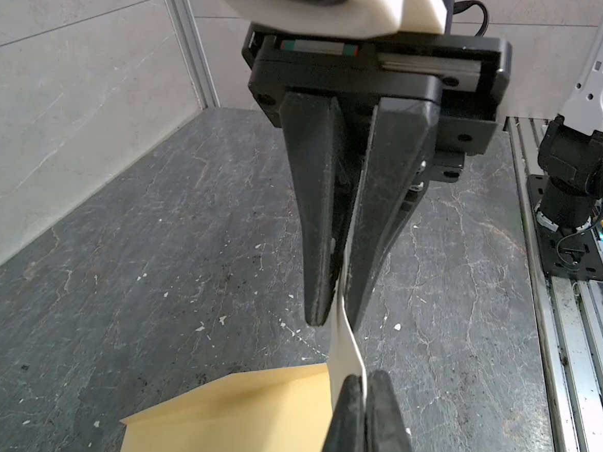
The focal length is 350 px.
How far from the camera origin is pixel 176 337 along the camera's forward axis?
1.409ft

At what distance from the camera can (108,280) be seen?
0.52 metres

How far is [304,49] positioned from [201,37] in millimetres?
824

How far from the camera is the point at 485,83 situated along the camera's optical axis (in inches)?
4.26

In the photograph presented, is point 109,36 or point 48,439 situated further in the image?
point 109,36

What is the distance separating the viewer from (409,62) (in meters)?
0.11

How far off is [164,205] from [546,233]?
58.8cm

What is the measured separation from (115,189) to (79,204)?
5.6 cm

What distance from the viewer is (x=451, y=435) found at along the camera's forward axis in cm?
29.8

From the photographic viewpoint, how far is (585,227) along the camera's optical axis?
403 millimetres

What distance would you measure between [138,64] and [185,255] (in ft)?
1.45

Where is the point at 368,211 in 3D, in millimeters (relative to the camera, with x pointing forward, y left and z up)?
(117, -24, 5)

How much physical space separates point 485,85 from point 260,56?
83mm

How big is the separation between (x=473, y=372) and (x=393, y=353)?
0.08 m

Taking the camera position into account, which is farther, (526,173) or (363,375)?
(526,173)

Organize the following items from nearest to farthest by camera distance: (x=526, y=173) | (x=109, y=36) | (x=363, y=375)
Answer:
(x=363, y=375) < (x=526, y=173) < (x=109, y=36)

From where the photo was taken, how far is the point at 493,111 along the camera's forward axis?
115 mm

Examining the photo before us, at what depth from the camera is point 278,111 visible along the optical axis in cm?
13.4

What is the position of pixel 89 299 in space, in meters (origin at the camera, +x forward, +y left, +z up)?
(0.495, 0.254, -0.083)

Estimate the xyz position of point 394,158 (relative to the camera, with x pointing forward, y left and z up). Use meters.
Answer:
(0.112, -0.032, 0.022)

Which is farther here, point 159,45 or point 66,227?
point 159,45

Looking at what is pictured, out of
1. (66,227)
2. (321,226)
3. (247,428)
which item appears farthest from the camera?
(66,227)

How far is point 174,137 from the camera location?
79.2 centimetres
